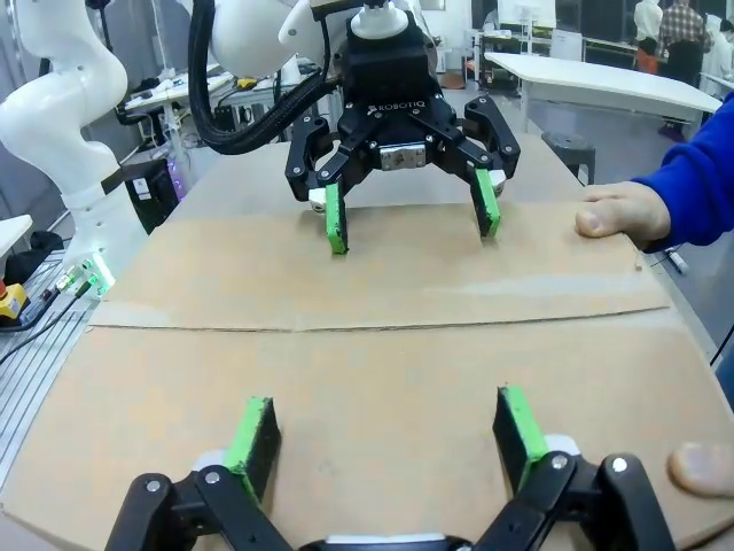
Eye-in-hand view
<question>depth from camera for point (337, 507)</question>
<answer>11.9cm</answer>
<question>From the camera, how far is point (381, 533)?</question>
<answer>11.1cm</answer>
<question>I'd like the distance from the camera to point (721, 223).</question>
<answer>25.5cm</answer>
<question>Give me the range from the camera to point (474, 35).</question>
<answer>433.6cm</answer>
